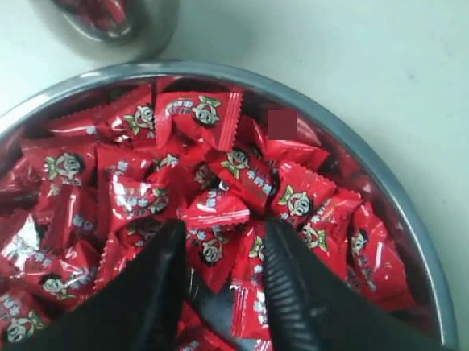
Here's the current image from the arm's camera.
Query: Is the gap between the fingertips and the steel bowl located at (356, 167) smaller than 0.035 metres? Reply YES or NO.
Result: NO
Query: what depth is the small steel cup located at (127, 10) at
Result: 0.176 metres
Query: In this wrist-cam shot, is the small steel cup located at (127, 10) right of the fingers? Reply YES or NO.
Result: NO
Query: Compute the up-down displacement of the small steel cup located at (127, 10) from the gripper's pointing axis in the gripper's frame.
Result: 0.064 metres up
